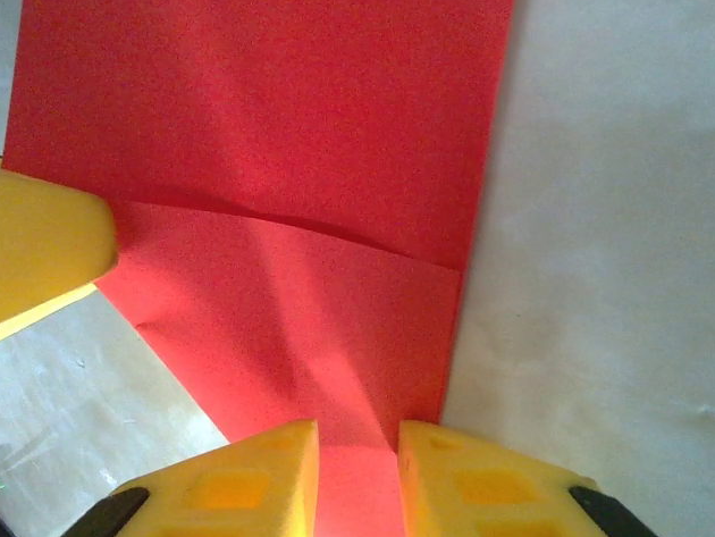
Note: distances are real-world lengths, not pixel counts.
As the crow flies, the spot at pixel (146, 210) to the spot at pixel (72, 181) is 2.4 cm.
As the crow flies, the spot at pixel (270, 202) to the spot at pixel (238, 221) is 1.0 cm.
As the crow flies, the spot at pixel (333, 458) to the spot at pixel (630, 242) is 7.6 cm.
